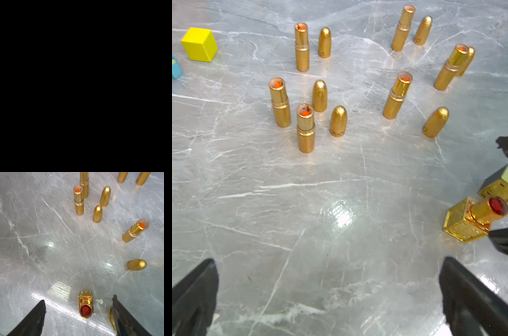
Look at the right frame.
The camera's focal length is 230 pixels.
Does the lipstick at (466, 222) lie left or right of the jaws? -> right
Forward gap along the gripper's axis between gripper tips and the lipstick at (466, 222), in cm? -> 8.2
